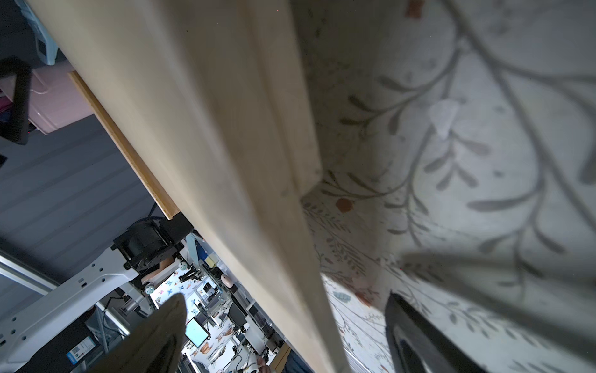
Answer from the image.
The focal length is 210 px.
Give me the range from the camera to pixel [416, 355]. About 8.8 centimeters.
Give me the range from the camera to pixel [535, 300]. About 6.7 centimeters.
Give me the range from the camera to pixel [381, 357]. About 19.0 centimeters.
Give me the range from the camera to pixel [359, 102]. About 6.7 centimeters.
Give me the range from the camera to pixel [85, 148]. About 53.8 centimeters.
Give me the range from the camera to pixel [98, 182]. About 60.2 centimeters.
